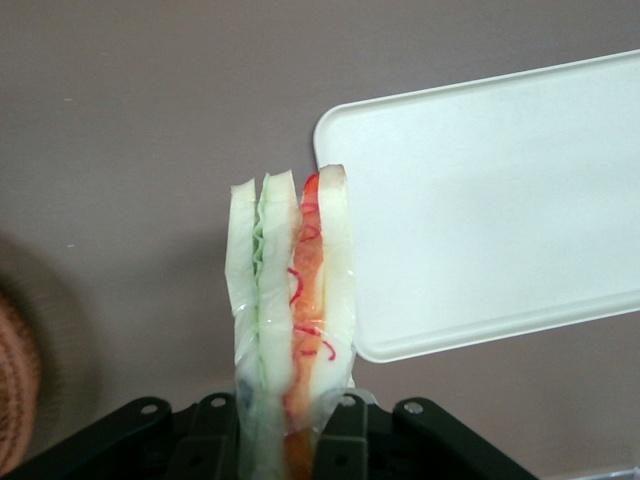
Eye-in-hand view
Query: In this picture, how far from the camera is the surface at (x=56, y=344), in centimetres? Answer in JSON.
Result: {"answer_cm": 40.2}
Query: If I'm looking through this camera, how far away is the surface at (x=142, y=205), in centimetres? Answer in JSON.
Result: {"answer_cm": 38.7}
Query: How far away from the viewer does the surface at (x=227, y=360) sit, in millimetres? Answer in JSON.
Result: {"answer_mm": 415}
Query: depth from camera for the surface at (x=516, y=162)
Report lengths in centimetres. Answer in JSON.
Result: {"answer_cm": 39.5}
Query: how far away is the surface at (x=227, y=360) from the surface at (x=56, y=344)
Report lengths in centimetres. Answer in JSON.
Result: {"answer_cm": 17.7}
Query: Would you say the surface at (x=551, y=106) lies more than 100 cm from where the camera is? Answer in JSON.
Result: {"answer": false}
